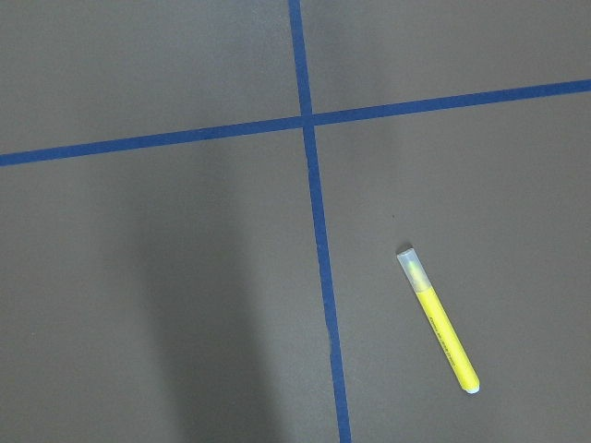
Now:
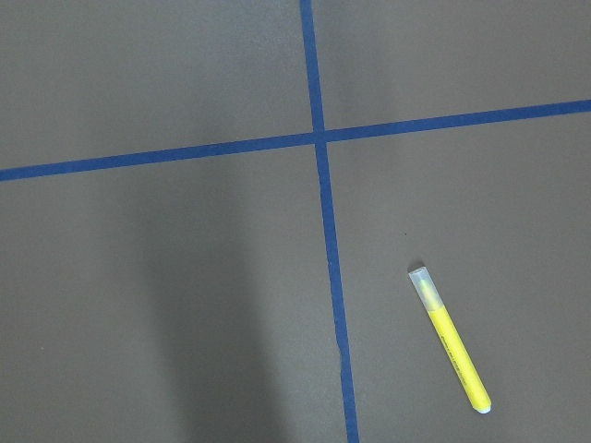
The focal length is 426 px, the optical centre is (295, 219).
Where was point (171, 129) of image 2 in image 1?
[160, 114]
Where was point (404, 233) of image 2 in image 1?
[392, 216]
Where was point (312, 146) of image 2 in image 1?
[300, 129]
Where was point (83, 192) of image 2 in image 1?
[73, 178]
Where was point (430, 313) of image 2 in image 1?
[418, 294]
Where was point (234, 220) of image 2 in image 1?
[223, 204]
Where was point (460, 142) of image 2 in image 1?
[447, 124]
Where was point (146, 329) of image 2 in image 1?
[137, 314]
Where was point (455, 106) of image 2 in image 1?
[442, 89]
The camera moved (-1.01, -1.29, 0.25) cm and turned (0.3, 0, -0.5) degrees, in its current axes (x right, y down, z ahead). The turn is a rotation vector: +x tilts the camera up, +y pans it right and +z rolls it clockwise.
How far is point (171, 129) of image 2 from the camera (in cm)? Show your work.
In image 1: (160, 114)
Lens distortion: small
Corrected for the turn = (160, 114) rotated by (-0.3, 0, 0.5) degrees = (161, 115)
Parallax in y = 115 - 129 = -14 px
Pixels from centre = 115 - 219 = -104 px
Depth = (focal length × move down - pixels from centre × move ahead) / parallax = (426 × (-1.29) - (-104) × 0.25) / (-14) = (-549.54 - (-26)) / (-14) = -523.54 / (-14) = 37.4 cm
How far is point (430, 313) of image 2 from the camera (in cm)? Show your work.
In image 1: (418, 294)
Lens distortion: small
Corrected for the turn = (418, 294) rotated by (-0.3, 0, 0.5) degrees = (417, 297)
Parallax in y = 297 - 313 = -16 px
Pixels from centre = 297 - 219 = 78 px
Depth = (focal length × move down - pixels from centre × move ahead) / parallax = (426 × (-1.29) - 78 × 0.25) / (-16) = (-549.54 - 19.5) / (-16) = -569.04 / (-16) = 35.6 cm
